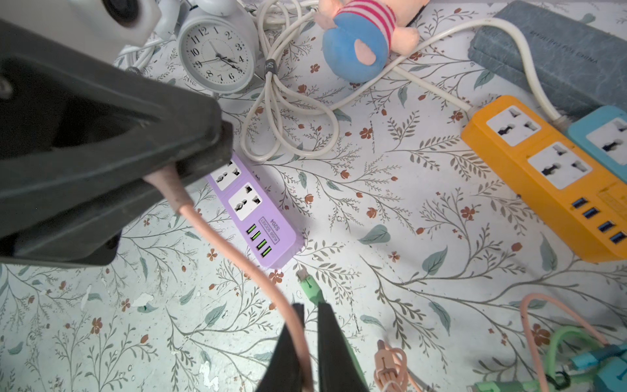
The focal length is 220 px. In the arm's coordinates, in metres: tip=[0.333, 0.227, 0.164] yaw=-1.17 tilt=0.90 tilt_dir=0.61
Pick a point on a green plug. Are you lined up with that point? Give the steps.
Green plug: pixel (311, 287)
Going straight down, the gripper lands at: (348, 304)
Error right in the image ~ -0.040 m
Error up in the image ~ 0.015 m
Image right, in the arm's axes = (cos(yaw), sin(yaw)) = (cos(-1.17), sin(-1.17)) = (0.390, -0.921)
Image up, in the arm's axes = (-sin(yaw), cos(yaw)) = (0.921, 0.390)
Move = error right * image right + error up * image up = -0.040 * (0.390, -0.921) + 0.015 * (0.921, 0.390) = (-0.002, 0.043) m
Target = tip + move = (0.333, 0.227) + (-0.002, 0.043) = (0.331, 0.270) m
Length of the move = sqrt((-0.002)**2 + 0.043**2) = 0.043 m
Lined up (within 0.02 m)? 0.043 >= 0.02, so no
